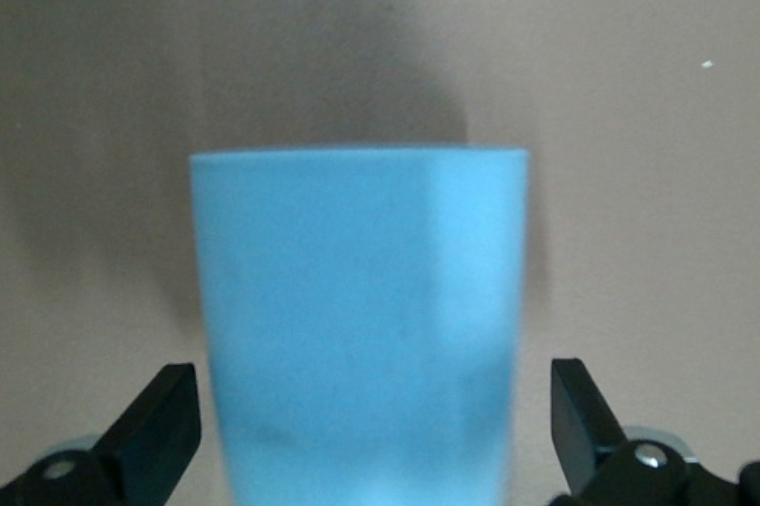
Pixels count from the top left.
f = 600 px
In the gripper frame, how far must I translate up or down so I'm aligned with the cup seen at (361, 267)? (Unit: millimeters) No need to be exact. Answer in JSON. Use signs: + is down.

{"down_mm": -43}

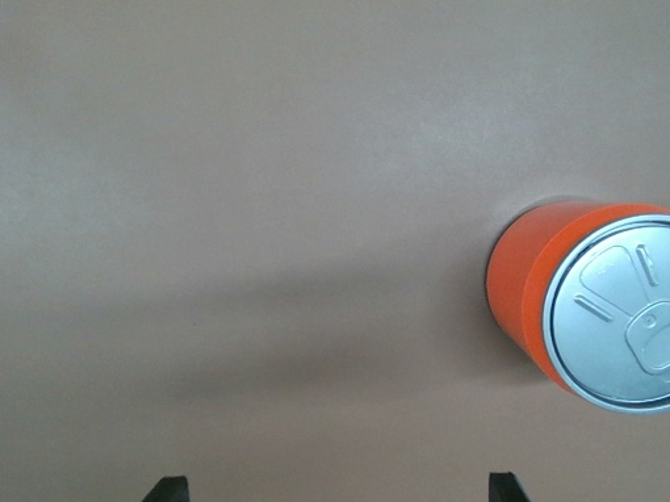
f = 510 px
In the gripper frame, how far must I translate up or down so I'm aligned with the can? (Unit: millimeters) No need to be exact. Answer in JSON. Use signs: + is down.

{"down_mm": -28}

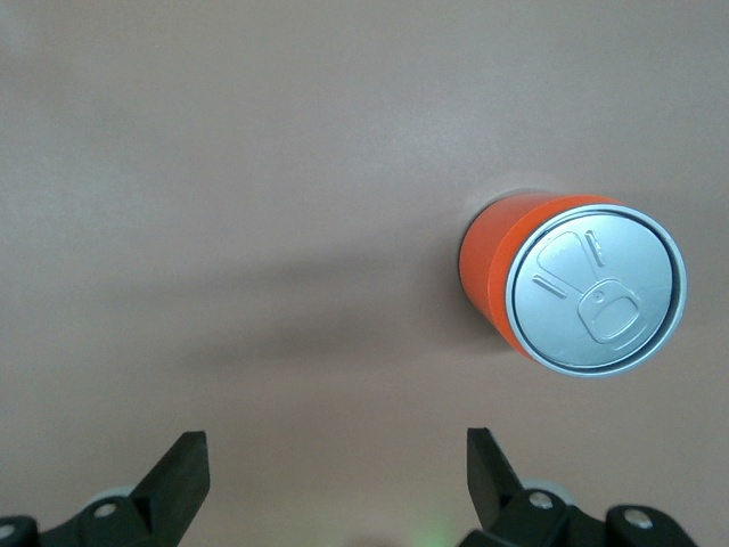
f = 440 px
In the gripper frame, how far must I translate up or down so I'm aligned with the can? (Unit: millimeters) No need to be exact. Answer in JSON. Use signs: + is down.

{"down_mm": -30}

